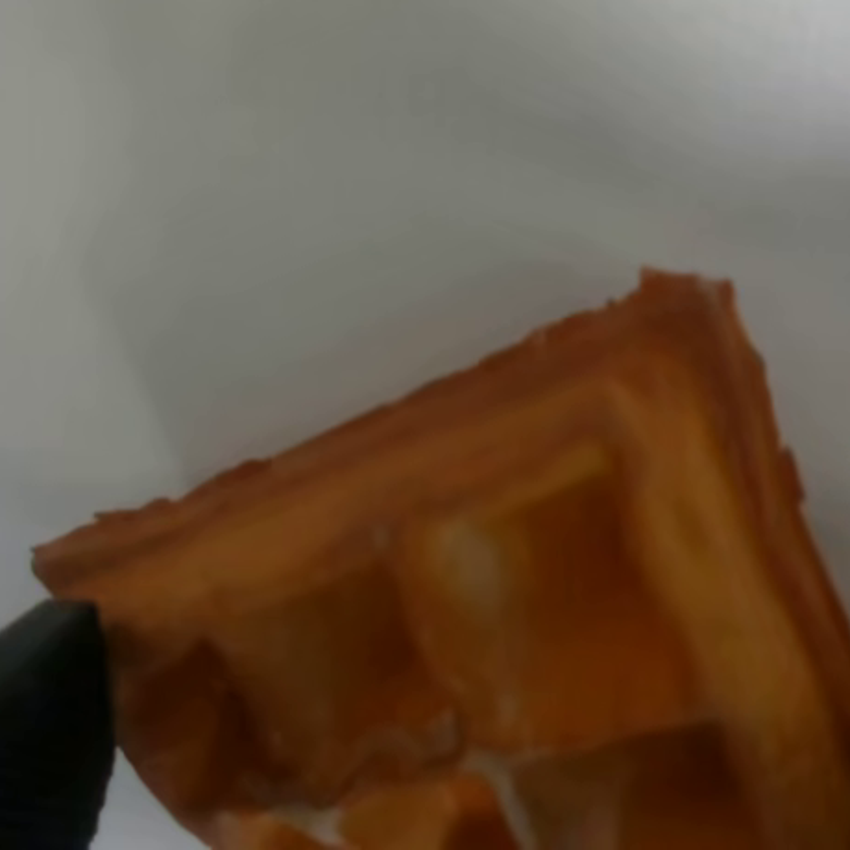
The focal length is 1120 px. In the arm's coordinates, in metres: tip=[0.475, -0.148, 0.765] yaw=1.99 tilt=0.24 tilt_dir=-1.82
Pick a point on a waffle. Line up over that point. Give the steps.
Waffle: at (516, 575)
Going straight down, the gripper lands at: (505, 688)
Offset right in the picture ≈ 0.003 m
Offset up in the picture ≈ 0.019 m
Picture right, in the arm's axes = (cos(yaw), sin(yaw)) = (cos(1.99), sin(1.99)) = (-0.407, 0.913)
Picture up, in the arm's axes = (-sin(yaw), cos(yaw)) = (-0.913, -0.407)
Move = offset right · picture right + offset up · picture up = 0.003 · (-0.407, 0.913) + 0.019 · (-0.913, -0.407) = (-0.019, -0.005) m
New position = tip + move = (0.475, -0.148) + (-0.019, -0.005) = (0.456, -0.153) m
Length of the move = √((-0.019)² + (-0.005)²) = 0.01965 m
Already lined up (within 0.02 m)? 0.01965 < 0.02, so yes
